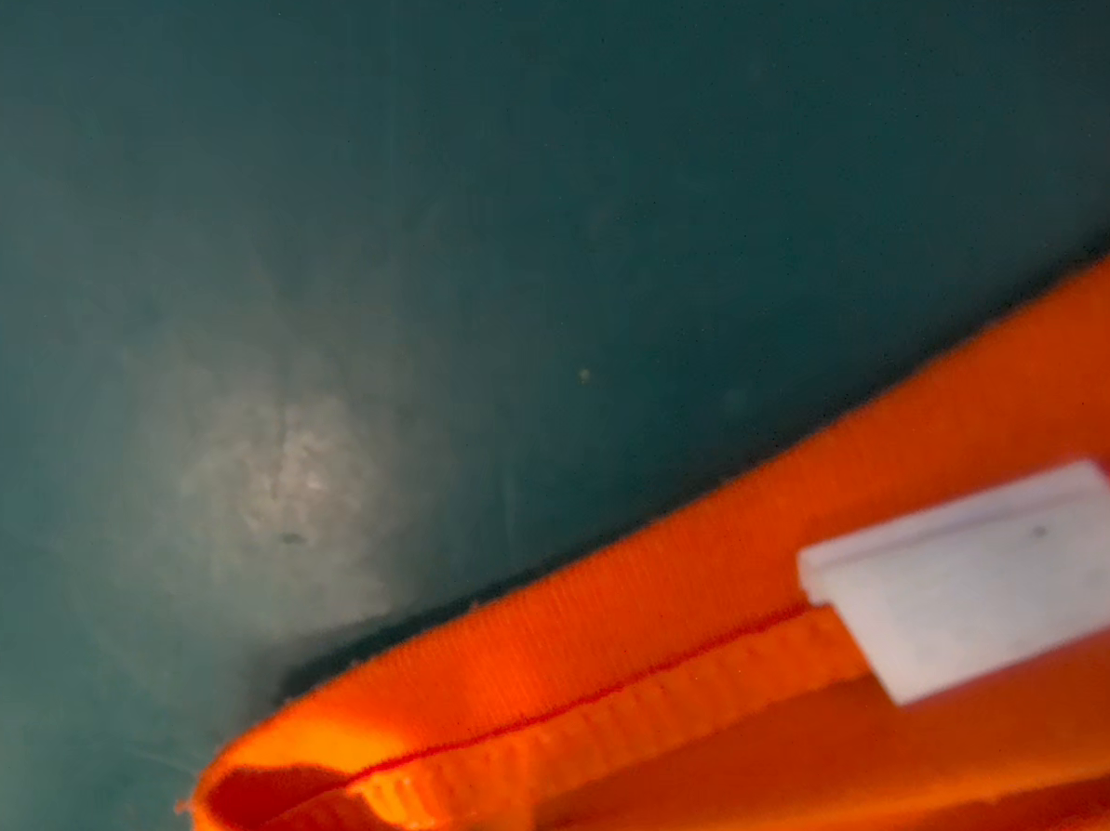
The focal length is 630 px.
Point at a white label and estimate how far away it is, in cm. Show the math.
Location: (981, 578)
Edge pixels: (953, 501), (1013, 666)
Span in pixels = √((1013 − 953)² + (666 − 501)²) = 176 px
Physical span ≈ 2.0 cm
Depth = focal length × physical span / span in pixels = 630 × 2.0 / 176 = 7.2 cm
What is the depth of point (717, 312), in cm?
6.3
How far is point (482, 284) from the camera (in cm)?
6.5
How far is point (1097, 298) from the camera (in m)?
0.057
